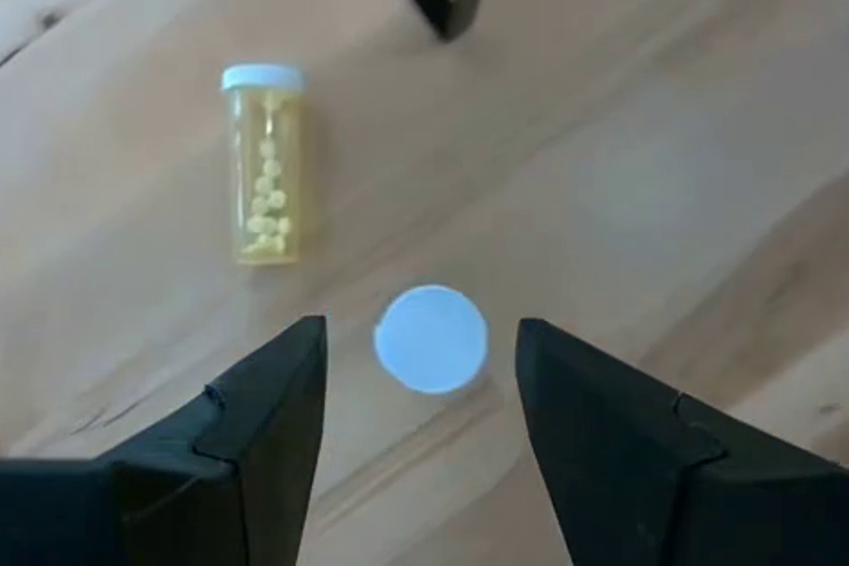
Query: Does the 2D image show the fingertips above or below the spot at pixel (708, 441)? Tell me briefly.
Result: In the 2D image, the fingertips are above the spot at pixel (708, 441).
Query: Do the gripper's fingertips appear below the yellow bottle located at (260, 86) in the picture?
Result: Yes.
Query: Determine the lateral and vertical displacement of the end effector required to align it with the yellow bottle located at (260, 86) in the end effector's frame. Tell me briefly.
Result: Go 2.0 inches to the left and 1.5 inches up.
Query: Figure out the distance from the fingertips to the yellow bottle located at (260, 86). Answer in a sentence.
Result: The separation between the fingertips and the yellow bottle measures 4.9 inches.
